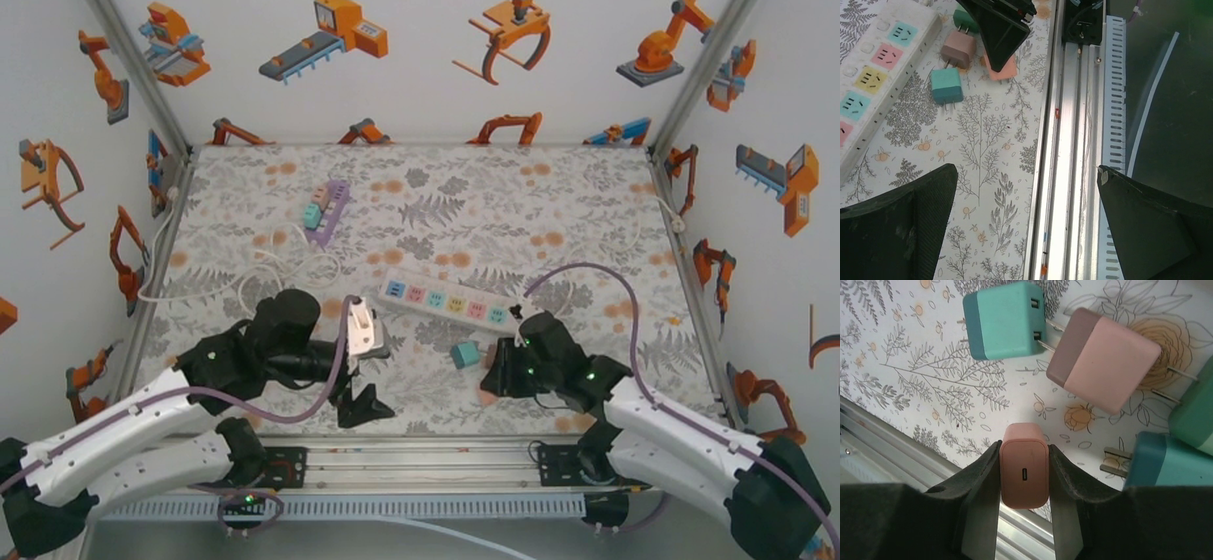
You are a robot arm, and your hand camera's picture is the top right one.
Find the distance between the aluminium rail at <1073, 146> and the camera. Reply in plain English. I'd estimate 356 millimetres.
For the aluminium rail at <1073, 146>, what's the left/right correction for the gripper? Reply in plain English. 73 millimetres right.
